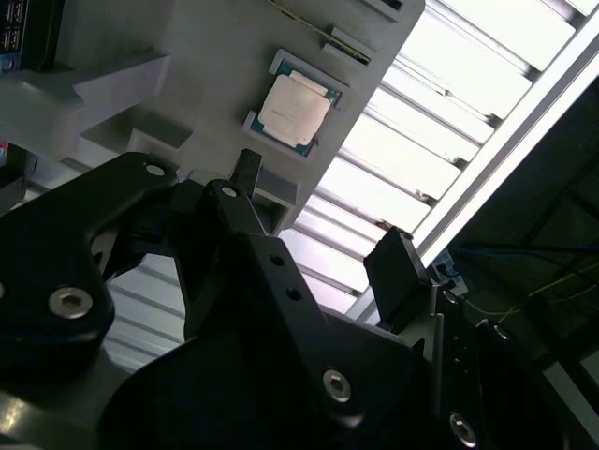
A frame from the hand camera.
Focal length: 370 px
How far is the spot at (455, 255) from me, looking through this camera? Looks like 131 centimeters.
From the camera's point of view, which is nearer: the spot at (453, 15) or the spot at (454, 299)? Pretty sure it's the spot at (454, 299).
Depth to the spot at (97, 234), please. Looks like 7 centimeters.
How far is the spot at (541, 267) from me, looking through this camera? Approximately 134 centimeters.
